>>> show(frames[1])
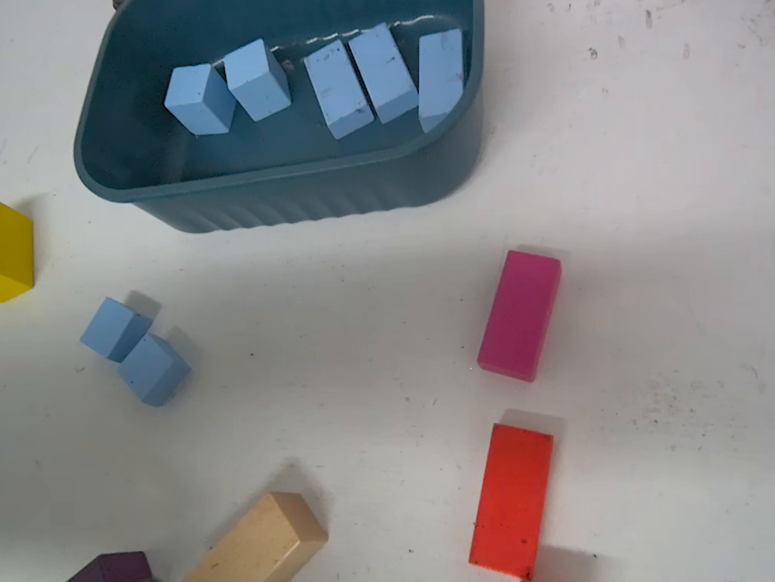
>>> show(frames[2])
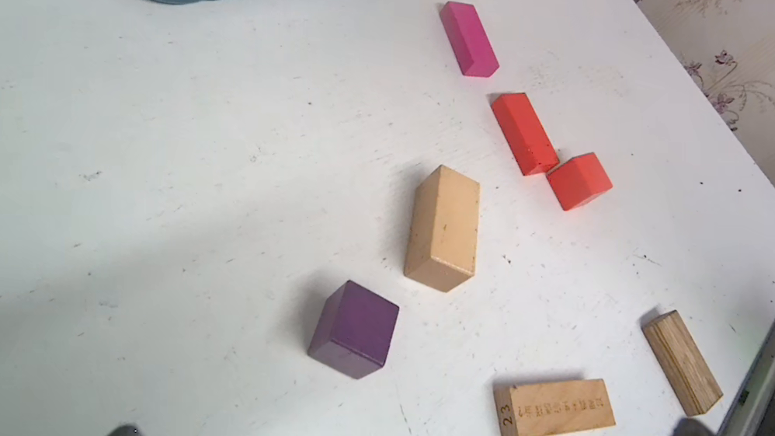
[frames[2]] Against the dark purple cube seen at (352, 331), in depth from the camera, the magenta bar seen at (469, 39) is farther.
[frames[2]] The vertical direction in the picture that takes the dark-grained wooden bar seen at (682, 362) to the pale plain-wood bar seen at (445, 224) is up.
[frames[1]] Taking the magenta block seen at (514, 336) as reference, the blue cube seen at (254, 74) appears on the left side in the photo.
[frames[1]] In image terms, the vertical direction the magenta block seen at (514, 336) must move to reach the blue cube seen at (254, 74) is up.
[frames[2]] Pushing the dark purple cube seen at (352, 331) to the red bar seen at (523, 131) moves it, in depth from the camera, farther
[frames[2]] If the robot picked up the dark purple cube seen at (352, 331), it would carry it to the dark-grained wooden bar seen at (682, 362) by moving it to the right in the frame.
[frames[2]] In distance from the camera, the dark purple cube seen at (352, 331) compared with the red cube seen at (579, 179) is closer.
